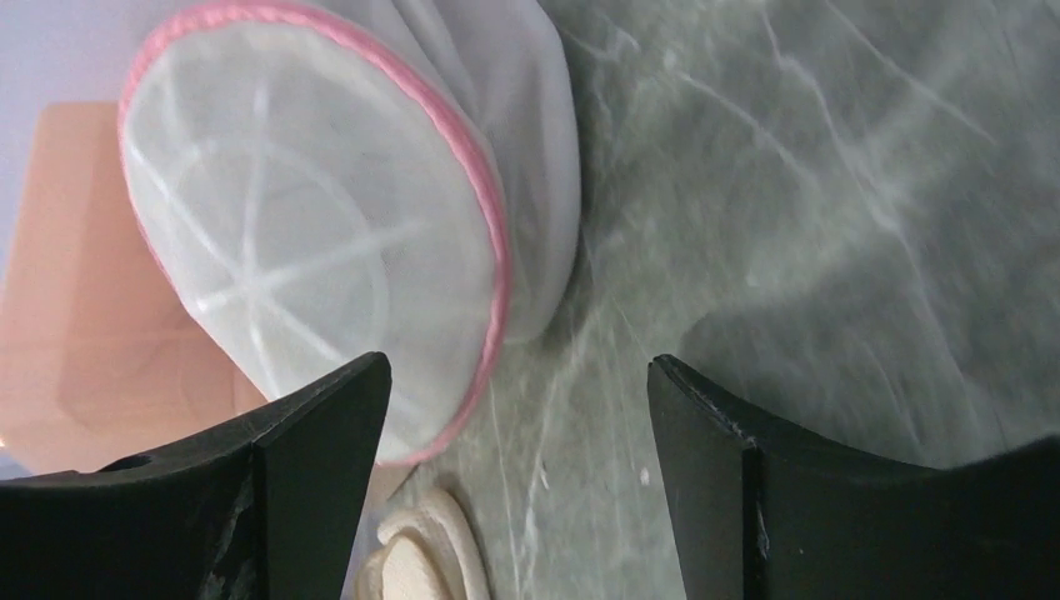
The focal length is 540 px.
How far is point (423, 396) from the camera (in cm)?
17.8
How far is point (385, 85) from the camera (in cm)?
15.3
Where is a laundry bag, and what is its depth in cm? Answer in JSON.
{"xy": [348, 138], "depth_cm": 15.5}
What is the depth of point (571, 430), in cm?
21.7
